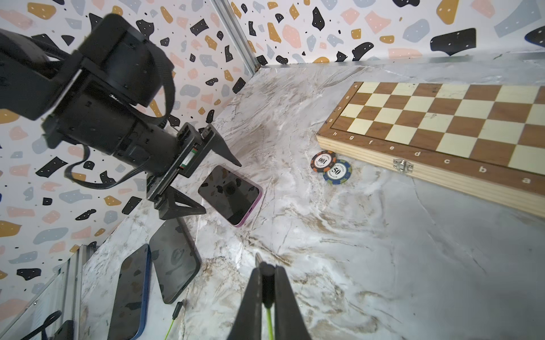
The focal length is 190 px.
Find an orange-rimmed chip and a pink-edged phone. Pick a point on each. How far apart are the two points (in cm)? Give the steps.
Orange-rimmed chip: pixel (323, 161), depth ≈ 29.6 cm
Pink-edged phone: pixel (233, 195), depth ≈ 33.7 cm
Difference in the image plane ≈ 15.6 cm
Depth difference = 33.7 - 29.6 = 4.1 cm
Total distance = √(difference in the image plane² + depth difference²) = √(15.6² + 4.1²) = 16.1 cm
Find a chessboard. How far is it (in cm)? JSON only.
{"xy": [442, 117], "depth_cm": 22.1}
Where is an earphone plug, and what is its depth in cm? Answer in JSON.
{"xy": [264, 266], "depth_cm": 9.4}
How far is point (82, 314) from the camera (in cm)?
36.9
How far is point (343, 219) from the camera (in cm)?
23.9
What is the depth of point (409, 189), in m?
0.223
